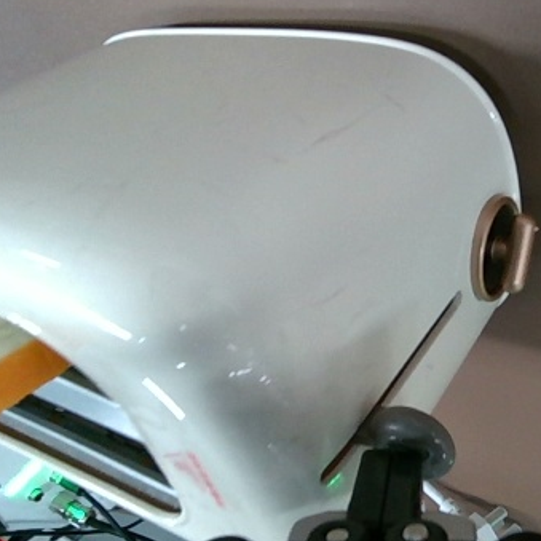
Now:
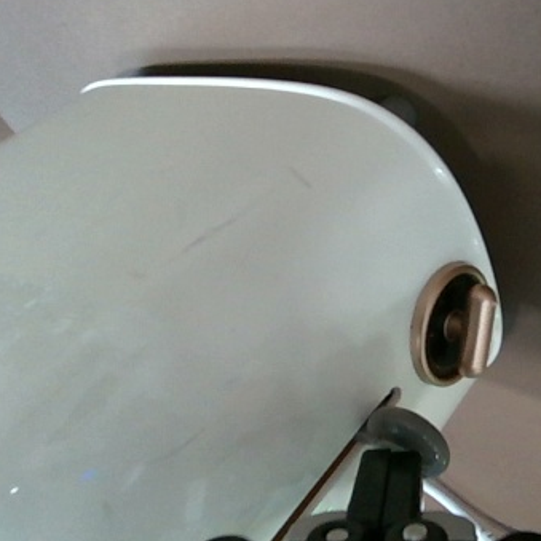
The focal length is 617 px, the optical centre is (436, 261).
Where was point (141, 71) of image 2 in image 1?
[173, 26]
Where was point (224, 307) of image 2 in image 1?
[346, 193]
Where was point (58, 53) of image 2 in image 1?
[66, 10]
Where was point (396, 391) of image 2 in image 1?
[458, 298]
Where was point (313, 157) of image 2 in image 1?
[396, 88]
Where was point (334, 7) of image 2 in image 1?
out of view
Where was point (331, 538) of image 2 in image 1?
on the gripper
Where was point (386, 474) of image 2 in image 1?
on the gripper
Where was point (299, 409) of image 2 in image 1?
[401, 290]
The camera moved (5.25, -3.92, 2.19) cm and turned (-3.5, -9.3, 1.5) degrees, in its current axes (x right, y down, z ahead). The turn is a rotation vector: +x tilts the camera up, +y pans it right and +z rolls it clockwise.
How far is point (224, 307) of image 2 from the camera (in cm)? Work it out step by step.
In image 1: (346, 193)
Lens distortion: small
Corrected for the turn = (346, 193) rotated by (3.5, 9.3, -1.5) degrees = (444, 156)
Disparity in x = 444 - 224 = 220 px
Pixels from centre = 444 - 436 = 8 px
Depth = (focal length * move right - pixels from centre * move ahead) / disparity = (617 * 5.25 - 8 * 2.19) / 220 = (3239.25 - 17.52) / 220 = 3221.73 / 220 = 14.6 cm
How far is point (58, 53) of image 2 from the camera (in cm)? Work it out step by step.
In image 1: (66, 10)
Lens distortion: too large to triangulate
Depth by eye ~ 31.8 cm
